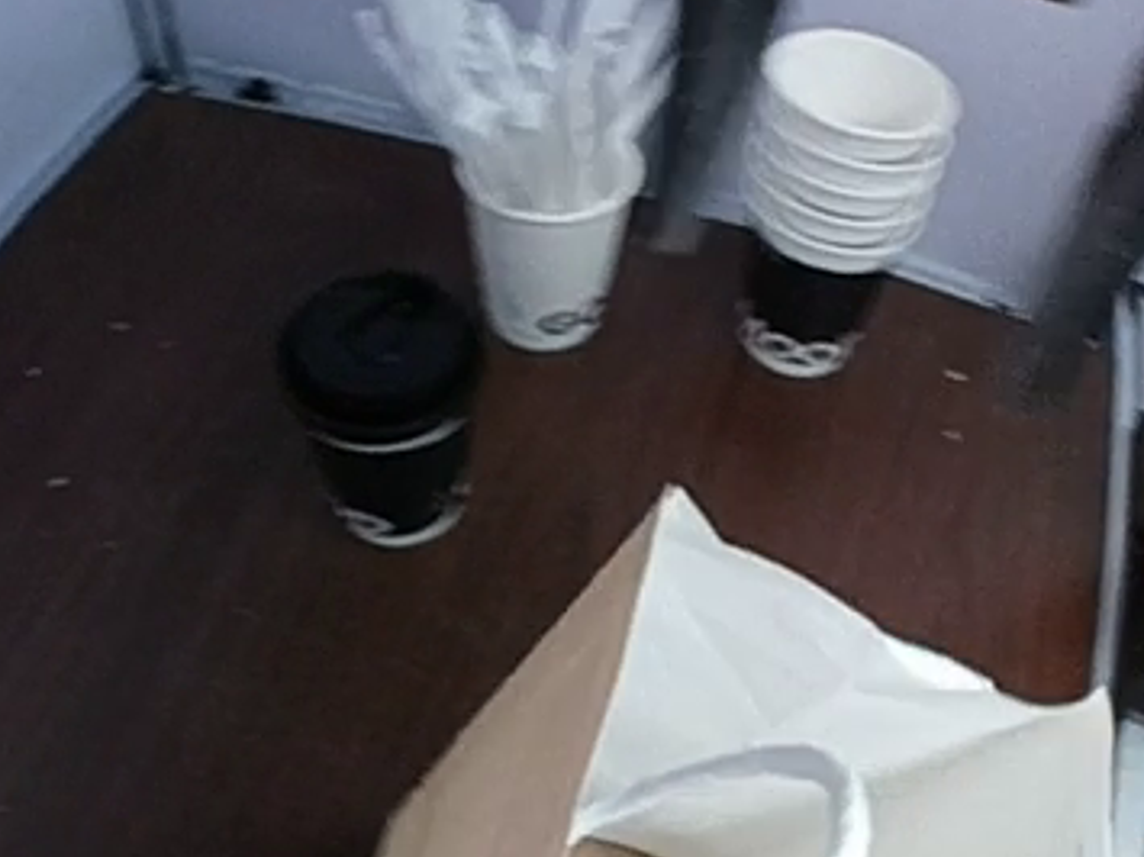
Which lateral direction should the black paper coffee cup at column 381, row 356 be displaced in so that it is horizontally centred in the frame, the camera remaining stationary? Answer: right
With fingers that open to 3.7 cm, is the black paper coffee cup too wide for the gripper to close around it? Answer: yes
